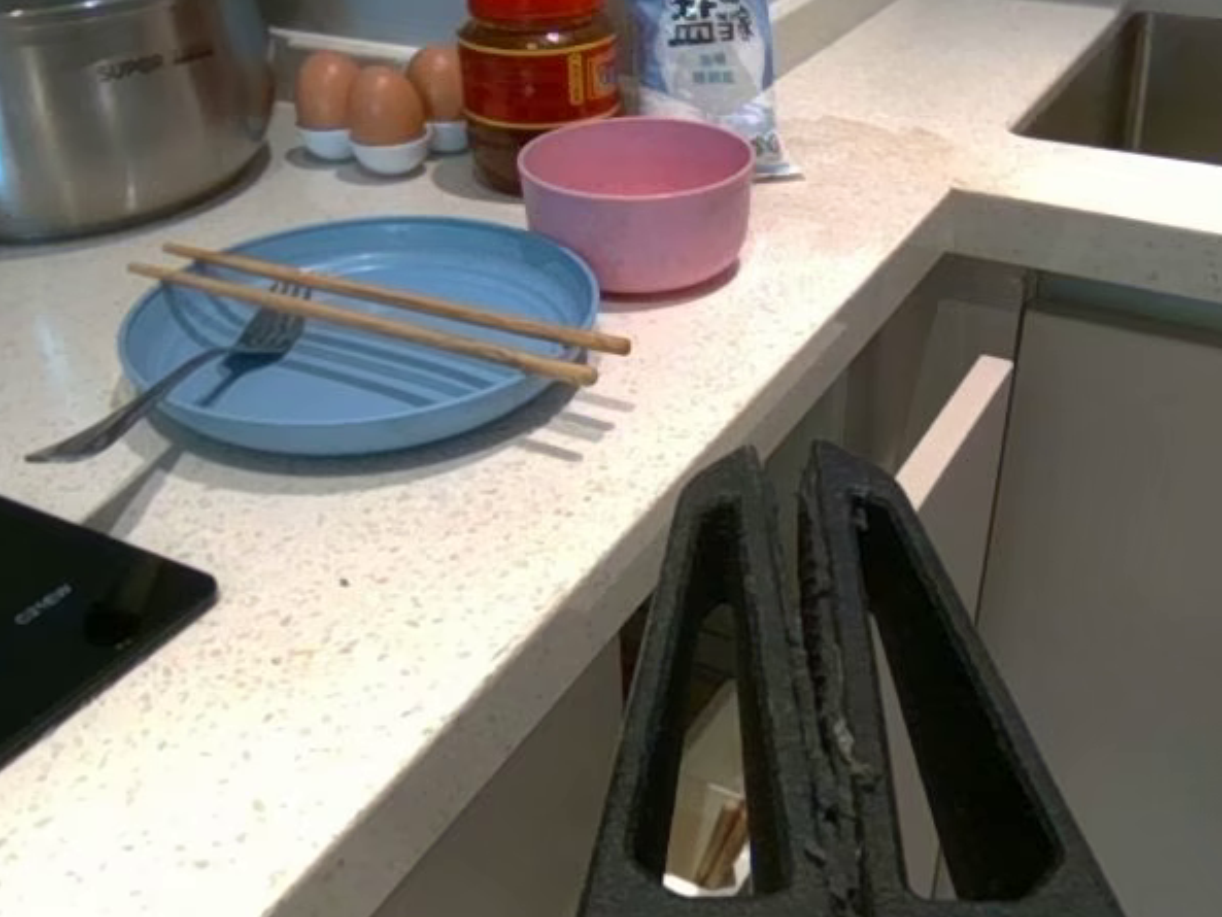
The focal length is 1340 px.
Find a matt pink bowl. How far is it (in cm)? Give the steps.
Pixel: (643, 225)
Opposite edges: (526, 206), (749, 206)
Apparent size = 749 - 526 = 223 px
Real size: about 10.5 cm
Depth = focal length * real size / apparent size = 1340 * 10.5 / 223 = 63.1 cm
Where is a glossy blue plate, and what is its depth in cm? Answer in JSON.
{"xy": [359, 396], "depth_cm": 55.6}
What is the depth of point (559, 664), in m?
0.466
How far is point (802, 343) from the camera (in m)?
0.609
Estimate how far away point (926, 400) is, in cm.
84.6
